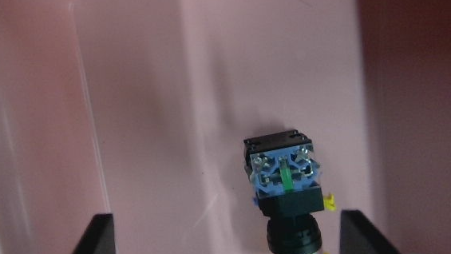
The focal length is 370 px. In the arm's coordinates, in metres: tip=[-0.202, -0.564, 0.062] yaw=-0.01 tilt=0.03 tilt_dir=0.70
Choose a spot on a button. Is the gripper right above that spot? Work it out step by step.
Button: at (286, 197)
Where the gripper would land: (215, 177)
Error right in the picture: about 0.034 m
Error up in the picture: about -0.002 m
Picture right, in the arm's axes = (cos(yaw), sin(yaw)) = (cos(-0.01), sin(-0.01)) = (1.000, -0.010)
Picture up, in the arm's axes = (-sin(yaw), cos(yaw)) = (0.010, 1.000)
Move = error right * picture right + error up * picture up = 0.034 * (1.000, -0.010) + (-0.002) * (0.010, 1.000) = (0.034, -0.002) m
Goal = tip + move = (-0.202, -0.564) + (0.034, -0.002) = (-0.168, -0.566) m
Length of the move = sqrt(0.034^2 + (-0.002)^2) = 0.034 m
Lined up (within 0.02 m)? 0.034 >= 0.02, so no
